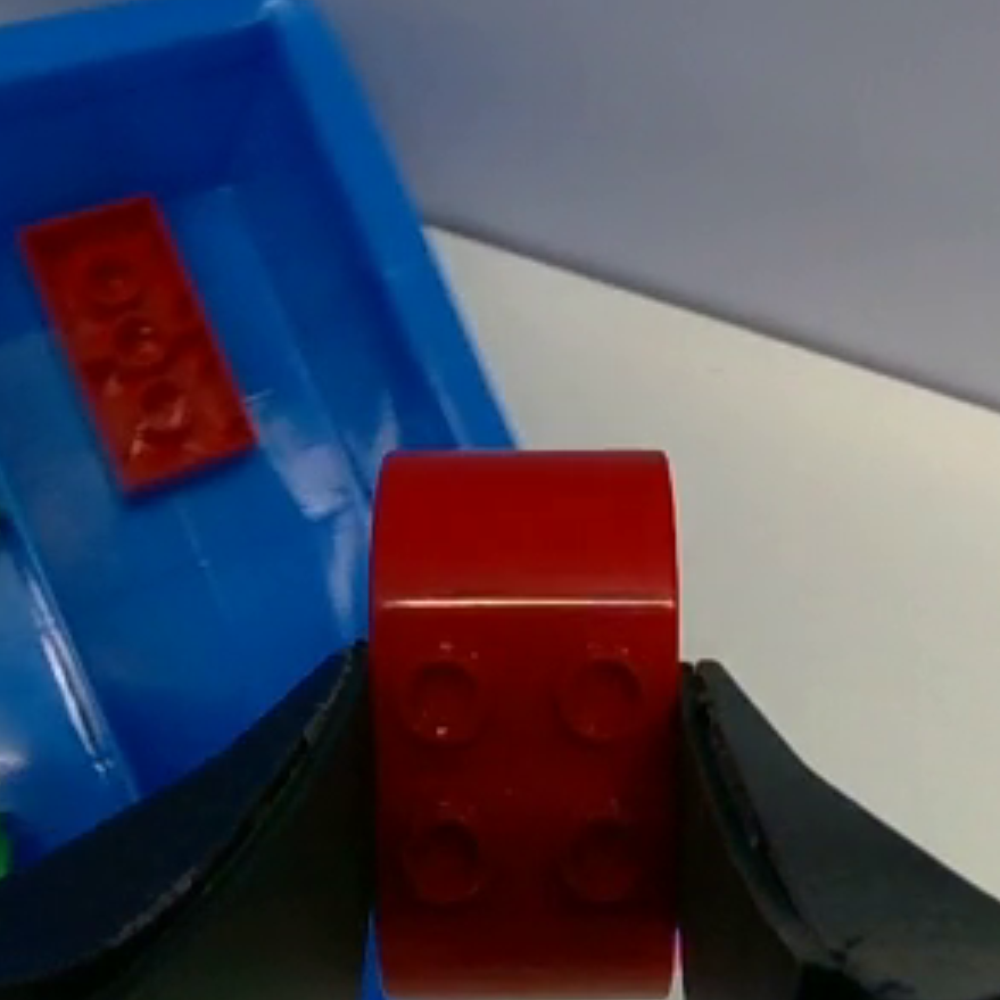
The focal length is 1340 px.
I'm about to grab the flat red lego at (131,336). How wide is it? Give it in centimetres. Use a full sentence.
The flat red lego at (131,336) has a width of 3.2 centimetres.
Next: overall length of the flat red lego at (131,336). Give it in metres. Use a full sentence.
The estimate for the length of the flat red lego at (131,336) is 0.066 metres.
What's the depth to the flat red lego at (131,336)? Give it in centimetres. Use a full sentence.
The distance from the camera to the flat red lego at (131,336) is 30.7 centimetres.
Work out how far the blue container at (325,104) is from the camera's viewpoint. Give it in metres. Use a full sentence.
Seen from the camera, the blue container at (325,104) lies at a depth of 0.270 metres.
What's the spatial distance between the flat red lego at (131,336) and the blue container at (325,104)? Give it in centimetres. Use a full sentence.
Going straight from the flat red lego at (131,336) to the blue container at (325,104) covers 7.6 centimetres.
